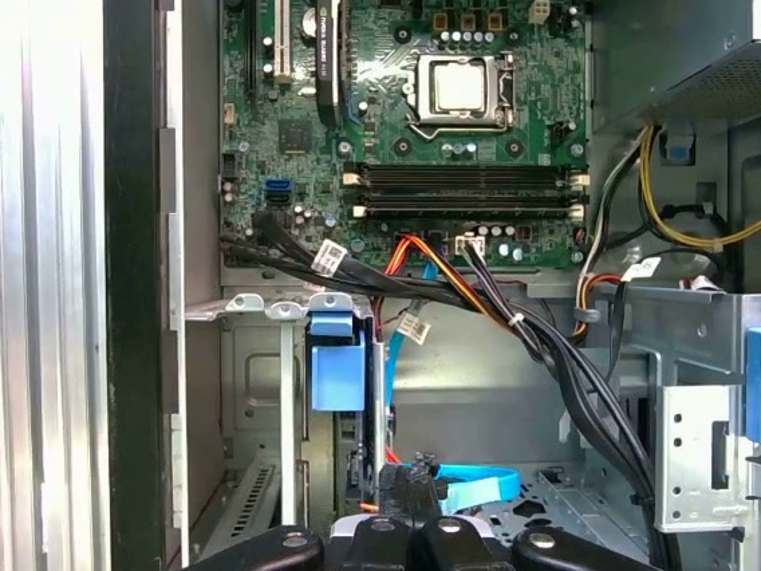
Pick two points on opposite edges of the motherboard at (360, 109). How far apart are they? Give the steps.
Physical size ≈ 24.2 cm
Endpoints: (224, 109), (584, 109)
Size in pixels = 584 − 224 = 360 px
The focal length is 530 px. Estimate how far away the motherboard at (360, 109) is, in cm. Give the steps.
Depth = focal length × physical size / size in pixels = 530 × 24.2 / 360 = 35.6 cm
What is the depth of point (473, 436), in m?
0.377
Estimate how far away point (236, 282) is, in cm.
35.7
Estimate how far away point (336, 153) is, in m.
0.352
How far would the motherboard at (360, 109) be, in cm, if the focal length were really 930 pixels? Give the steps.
Depth = focal length × physical size / size in pixels = 930 × 24.2 / 360 = 62.5 cm
